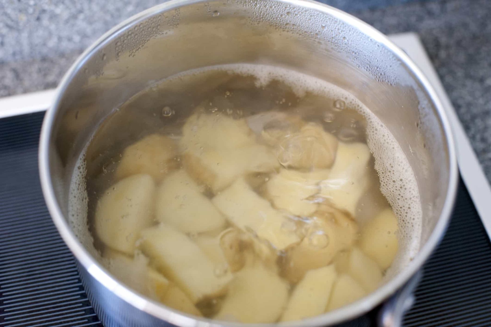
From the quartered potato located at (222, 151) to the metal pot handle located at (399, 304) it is 13 centimetres.
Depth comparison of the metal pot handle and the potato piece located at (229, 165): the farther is the potato piece.
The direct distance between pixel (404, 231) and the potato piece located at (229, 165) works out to 9 centimetres.
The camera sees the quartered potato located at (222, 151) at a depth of 37 centimetres.
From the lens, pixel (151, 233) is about 34 centimetres away.
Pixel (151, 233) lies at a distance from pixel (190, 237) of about 2 centimetres.
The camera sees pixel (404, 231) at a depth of 35 centimetres.
